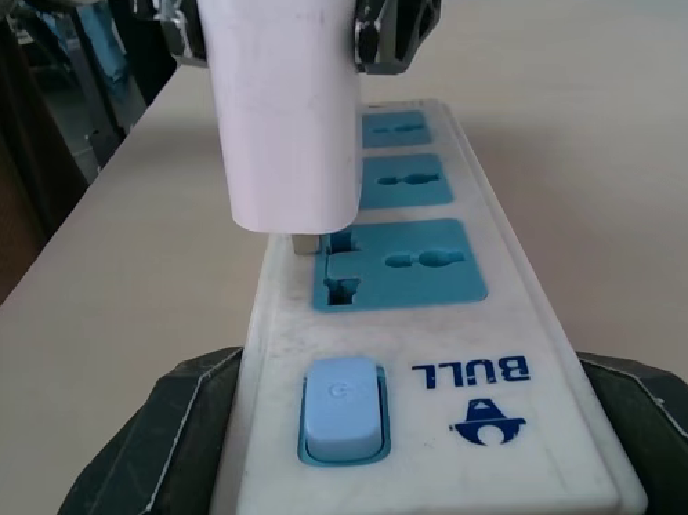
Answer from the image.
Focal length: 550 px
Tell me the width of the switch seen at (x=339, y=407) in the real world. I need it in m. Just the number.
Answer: 0.011
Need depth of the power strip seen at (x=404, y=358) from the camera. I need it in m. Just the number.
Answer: 0.086
